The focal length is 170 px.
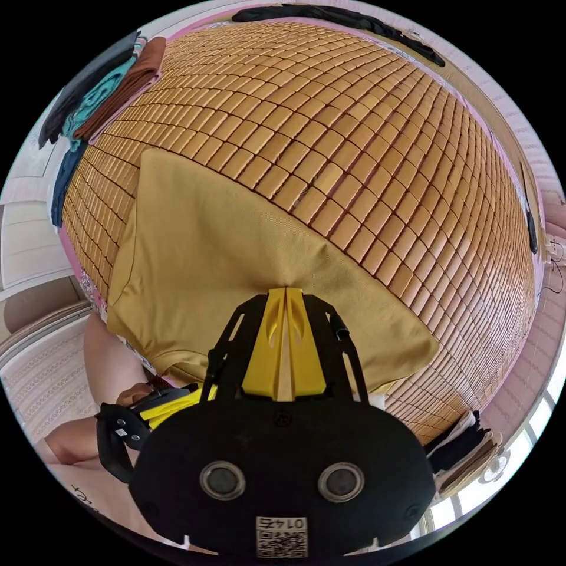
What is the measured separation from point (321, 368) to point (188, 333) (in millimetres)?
194

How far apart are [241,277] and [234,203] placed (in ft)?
0.266

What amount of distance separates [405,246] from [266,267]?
0.170 metres

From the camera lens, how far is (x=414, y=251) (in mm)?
166

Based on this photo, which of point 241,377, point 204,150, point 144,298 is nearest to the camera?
point 241,377

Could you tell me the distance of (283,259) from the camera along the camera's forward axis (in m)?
0.170

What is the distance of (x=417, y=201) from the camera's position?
0.150 metres

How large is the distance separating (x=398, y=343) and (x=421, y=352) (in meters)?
0.053

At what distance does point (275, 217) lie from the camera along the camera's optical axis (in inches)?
6.39

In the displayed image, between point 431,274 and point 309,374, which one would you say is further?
point 431,274

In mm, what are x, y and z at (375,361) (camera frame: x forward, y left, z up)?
(193, -125, -97)

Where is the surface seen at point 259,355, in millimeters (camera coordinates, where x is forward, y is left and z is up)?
(72, 12, -30)

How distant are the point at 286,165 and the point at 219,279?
146 mm

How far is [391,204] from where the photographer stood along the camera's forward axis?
0.510ft

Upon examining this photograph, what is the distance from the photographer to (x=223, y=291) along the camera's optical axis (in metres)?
0.178

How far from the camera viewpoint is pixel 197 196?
0.515 feet

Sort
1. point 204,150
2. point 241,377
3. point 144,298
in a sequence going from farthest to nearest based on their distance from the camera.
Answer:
point 144,298 → point 204,150 → point 241,377

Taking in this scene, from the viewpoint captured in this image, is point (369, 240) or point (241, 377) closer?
point (241, 377)

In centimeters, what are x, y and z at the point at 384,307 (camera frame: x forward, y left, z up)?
(17.8, -12.2, -2.1)

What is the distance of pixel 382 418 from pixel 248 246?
0.561ft

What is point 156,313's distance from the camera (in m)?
0.190

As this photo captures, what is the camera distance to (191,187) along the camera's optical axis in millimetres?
154

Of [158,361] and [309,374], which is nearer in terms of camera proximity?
[309,374]
